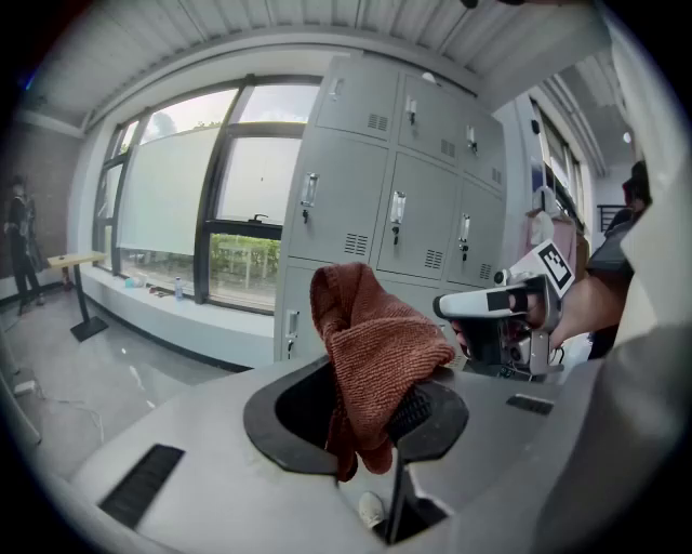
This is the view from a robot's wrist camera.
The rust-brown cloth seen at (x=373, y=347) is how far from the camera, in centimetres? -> 7.3 centimetres
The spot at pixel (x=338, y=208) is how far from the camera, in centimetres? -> 48.0 centimetres
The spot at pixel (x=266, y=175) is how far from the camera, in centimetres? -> 104.3 centimetres
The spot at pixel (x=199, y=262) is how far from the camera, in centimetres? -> 103.1 centimetres
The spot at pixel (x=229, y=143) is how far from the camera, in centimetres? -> 91.8 centimetres
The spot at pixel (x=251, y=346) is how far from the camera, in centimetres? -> 94.8 centimetres
